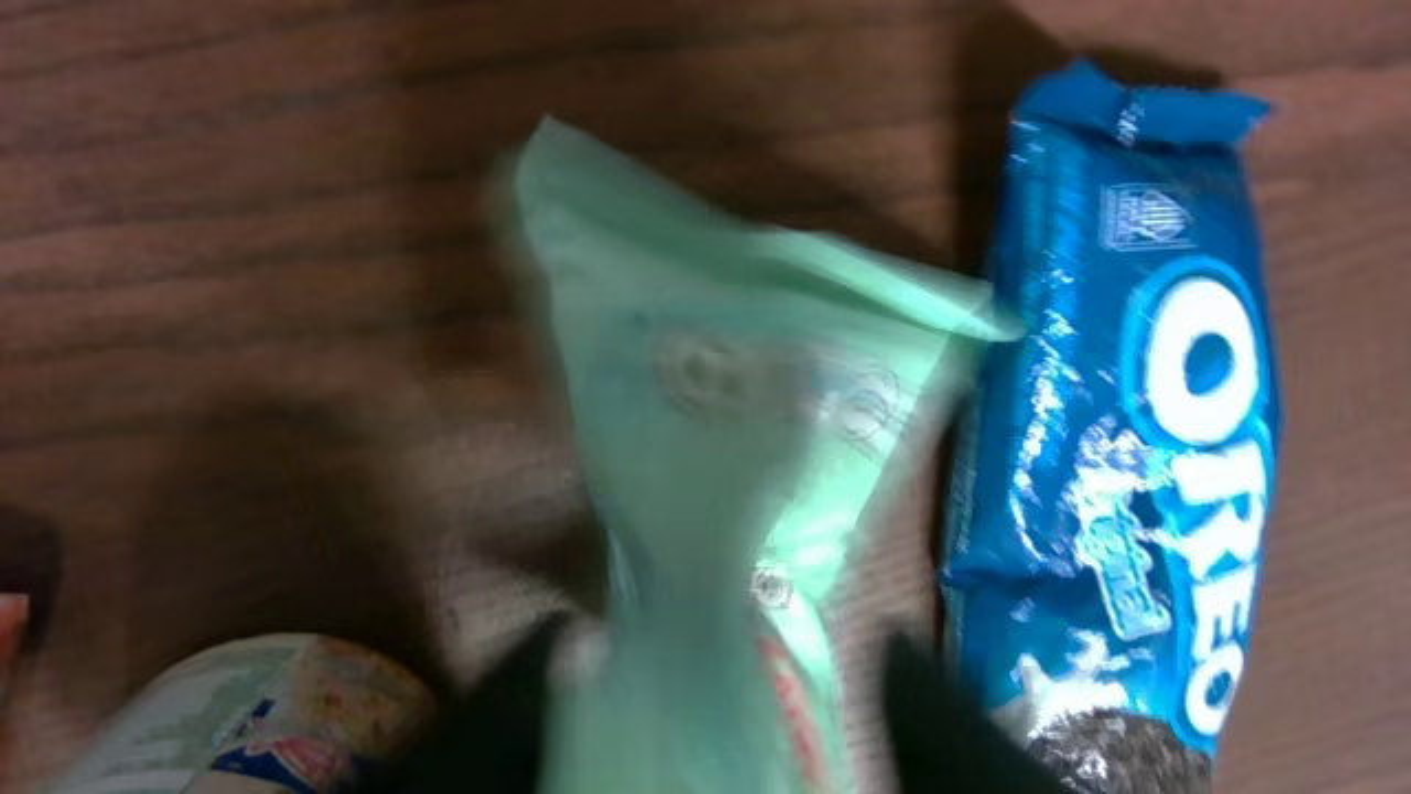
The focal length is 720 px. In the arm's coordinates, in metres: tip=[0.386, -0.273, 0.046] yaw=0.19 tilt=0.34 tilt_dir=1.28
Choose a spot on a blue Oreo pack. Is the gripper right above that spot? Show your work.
Blue Oreo pack: pixel (1147, 442)
Spot straight below the gripper: (674, 556)
Offset right in the picture ~ 0.084 m
Offset up in the picture ~ 0.022 m
Picture right, in the arm's axes = (cos(yaw), sin(yaw)) = (cos(0.19), sin(0.19)) = (0.982, 0.189)
Picture up, in the arm's axes = (-sin(yaw), cos(yaw)) = (-0.189, 0.982)
Move = offset right * picture right + offset up * picture up = 0.084 * (0.982, 0.189) + 0.022 * (-0.189, 0.982) = (0.078, 0.037) m
New position = tip + move = (0.386, -0.273) + (0.078, 0.037) = (0.464, -0.236) m
Length of the move = sqrt(0.078**2 + 0.037**2) = 0.086 m
Lined up (within 0.02 m)? 0.086 >= 0.02, so no
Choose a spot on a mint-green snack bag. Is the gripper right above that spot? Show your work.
Mint-green snack bag: pixel (730, 420)
Spot straight below the gripper: (674, 556)
Offset right in the picture ~ 0.011 m
Offset up in the picture ~ 0.024 m
Picture right, in the arm's axes = (cos(yaw), sin(yaw)) = (cos(0.19), sin(0.19)) = (0.982, 0.189)
Picture up, in the arm's axes = (-sin(yaw), cos(yaw)) = (-0.189, 0.982)
Move = offset right * picture right + offset up * picture up = 0.011 * (0.982, 0.189) + 0.024 * (-0.189, 0.982) = (0.006, 0.026) m
New position = tip + move = (0.386, -0.273) + (0.006, 0.026) = (0.392, -0.247) m
Length of the move = sqrt(0.006**2 + 0.026**2) = 0.027 m
Lined up (within 0.02 m)? 0.027 >= 0.02, so no
